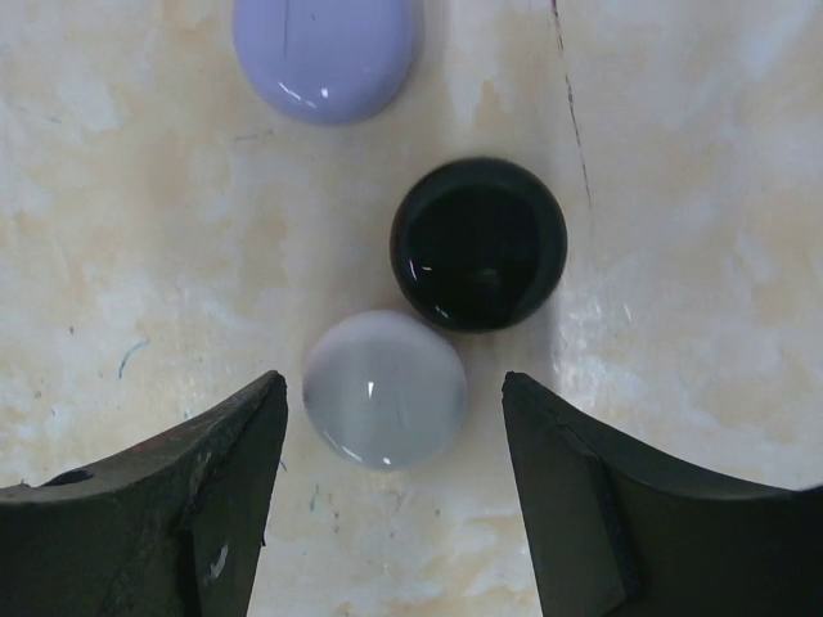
(1) Camera view: the purple case seen at (327, 58) left or right of the gripper?
Solution: Left.
(2) What forward distance along the gripper's pointing direction separates the fingertips from the black case seen at (479, 244)?
Solution: 0.8 in.
(3) How far do I shift left or right to line up with the black case seen at (479, 244)?
Solution: 0.9 in to the right.
(4) Looking at this photo, what's the depth of the purple case seen at (327, 58)?
Solution: 5.2 in.
(5) I want to know how far the round white charging case seen at (383, 388) is from the camera.
Solution: 5.7 in.
